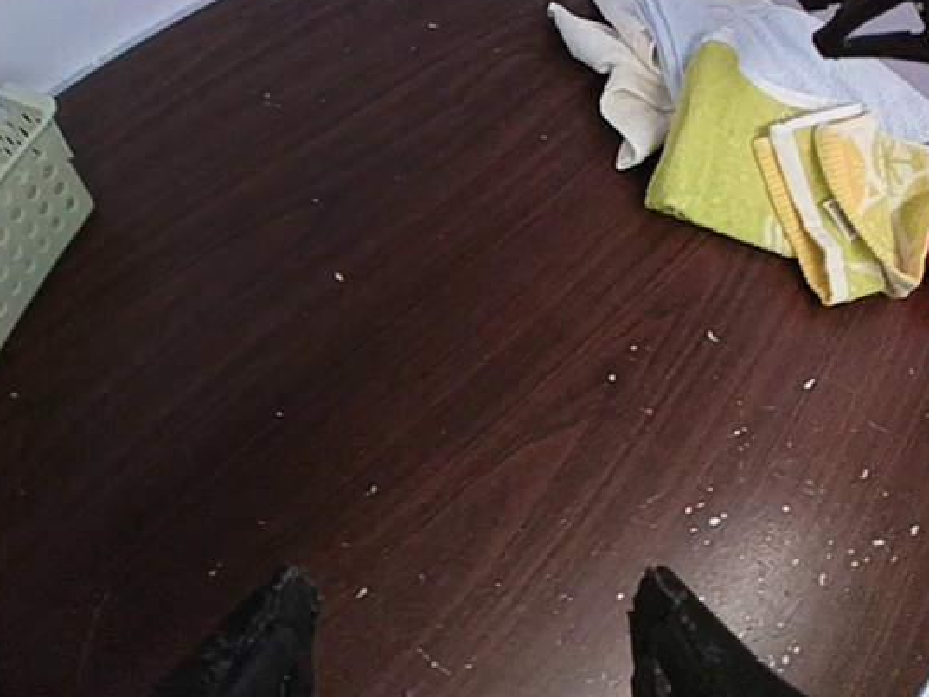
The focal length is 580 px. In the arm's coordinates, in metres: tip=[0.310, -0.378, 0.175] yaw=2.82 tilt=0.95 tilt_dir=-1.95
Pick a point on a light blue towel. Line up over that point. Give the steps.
Light blue towel: at (782, 64)
Going straight down, the gripper lands at: (440, 602)
Gap right in the picture ≈ 0.249 m
Gap up in the picture ≈ 0.342 m
Picture right, in the arm's axes = (cos(yaw), sin(yaw)) = (cos(2.82), sin(2.82)) = (-0.949, 0.316)
Picture up, in the arm's axes = (-sin(yaw), cos(yaw)) = (-0.316, -0.949)
Move = gap right × picture right + gap up × picture up = 0.249 × (-0.949, 0.316) + 0.342 × (-0.316, -0.949) = (-0.344, -0.246) m
Target = tip + move = (0.310, -0.378) + (-0.344, -0.246) = (-0.034, -0.624) m
Distance to move = √((-0.344)² + (-0.246)²) = 0.423 m
Lined up before moving (within 0.02 m)? 0.423 ≥ 0.02, so no
